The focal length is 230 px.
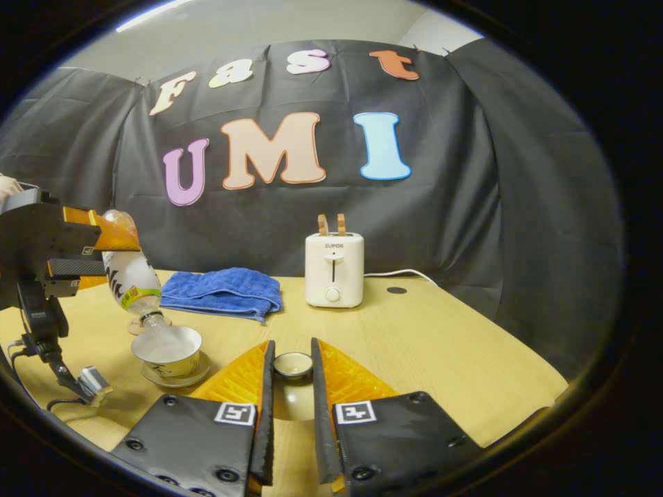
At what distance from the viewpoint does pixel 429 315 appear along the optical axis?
0.44 m

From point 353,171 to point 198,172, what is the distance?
0.62m

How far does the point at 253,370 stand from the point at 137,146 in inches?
51.93

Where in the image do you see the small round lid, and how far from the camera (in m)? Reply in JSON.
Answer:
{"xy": [292, 364], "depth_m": 0.116}

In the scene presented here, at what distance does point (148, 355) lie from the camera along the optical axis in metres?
0.15

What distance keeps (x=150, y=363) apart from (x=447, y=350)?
414 millimetres

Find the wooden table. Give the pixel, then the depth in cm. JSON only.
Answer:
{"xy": [438, 345], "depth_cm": 31.2}

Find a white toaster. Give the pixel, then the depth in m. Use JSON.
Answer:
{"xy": [333, 269], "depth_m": 0.466}

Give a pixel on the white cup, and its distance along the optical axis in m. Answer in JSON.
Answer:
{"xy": [168, 351], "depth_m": 0.169}

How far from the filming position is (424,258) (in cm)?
69.5

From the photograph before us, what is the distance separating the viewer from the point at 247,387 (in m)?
0.08

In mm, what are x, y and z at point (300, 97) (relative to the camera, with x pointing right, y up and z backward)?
(-91, 694, -698)

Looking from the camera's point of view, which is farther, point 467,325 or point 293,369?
point 467,325

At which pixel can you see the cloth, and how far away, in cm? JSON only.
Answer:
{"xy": [222, 292], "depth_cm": 45.0}

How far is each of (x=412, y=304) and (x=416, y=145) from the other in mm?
575

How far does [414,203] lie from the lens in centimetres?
66.8

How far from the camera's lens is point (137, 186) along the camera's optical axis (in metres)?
0.73

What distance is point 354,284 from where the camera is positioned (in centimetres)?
47.2

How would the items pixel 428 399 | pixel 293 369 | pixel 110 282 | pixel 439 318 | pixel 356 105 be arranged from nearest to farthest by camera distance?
pixel 428 399 → pixel 293 369 → pixel 110 282 → pixel 439 318 → pixel 356 105

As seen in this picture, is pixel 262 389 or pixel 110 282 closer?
pixel 262 389

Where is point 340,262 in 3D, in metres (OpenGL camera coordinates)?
(0.020, -0.033, -0.462)

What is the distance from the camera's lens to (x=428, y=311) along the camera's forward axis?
45.4cm
